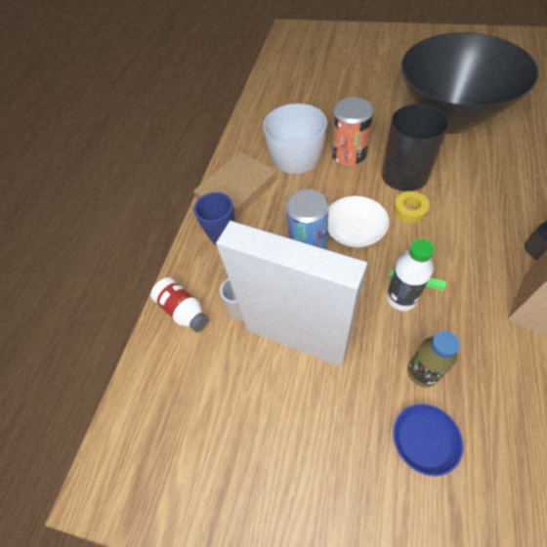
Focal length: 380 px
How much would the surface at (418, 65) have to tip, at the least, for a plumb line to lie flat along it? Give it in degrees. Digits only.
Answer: 31
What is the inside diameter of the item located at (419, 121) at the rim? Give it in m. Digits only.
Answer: 0.092
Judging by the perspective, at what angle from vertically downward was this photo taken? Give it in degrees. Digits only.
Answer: 32
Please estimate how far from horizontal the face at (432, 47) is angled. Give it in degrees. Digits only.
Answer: 66
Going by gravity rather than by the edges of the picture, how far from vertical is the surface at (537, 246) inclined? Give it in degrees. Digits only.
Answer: 0
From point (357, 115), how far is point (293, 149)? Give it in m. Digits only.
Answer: 0.130
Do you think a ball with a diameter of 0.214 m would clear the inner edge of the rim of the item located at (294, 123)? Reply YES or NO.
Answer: NO
